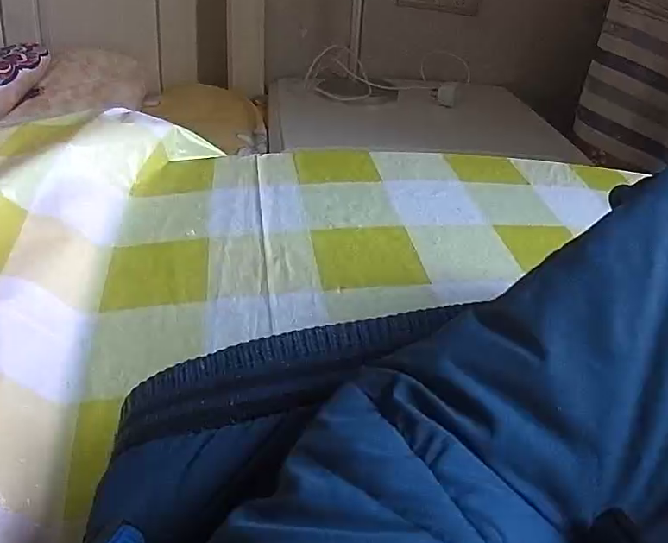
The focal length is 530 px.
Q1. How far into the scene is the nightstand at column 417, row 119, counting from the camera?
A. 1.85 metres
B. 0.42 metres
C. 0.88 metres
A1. C. 0.88 metres

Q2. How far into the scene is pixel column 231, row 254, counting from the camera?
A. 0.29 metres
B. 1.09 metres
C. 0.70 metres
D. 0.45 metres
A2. A. 0.29 metres

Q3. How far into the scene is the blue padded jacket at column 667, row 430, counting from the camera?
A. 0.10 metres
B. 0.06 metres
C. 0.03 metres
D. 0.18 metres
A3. A. 0.10 metres

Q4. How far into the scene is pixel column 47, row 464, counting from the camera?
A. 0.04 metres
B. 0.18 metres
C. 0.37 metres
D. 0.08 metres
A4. B. 0.18 metres

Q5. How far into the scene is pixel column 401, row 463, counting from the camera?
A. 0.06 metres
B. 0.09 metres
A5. B. 0.09 metres

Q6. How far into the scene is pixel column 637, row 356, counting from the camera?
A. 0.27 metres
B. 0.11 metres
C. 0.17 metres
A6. B. 0.11 metres

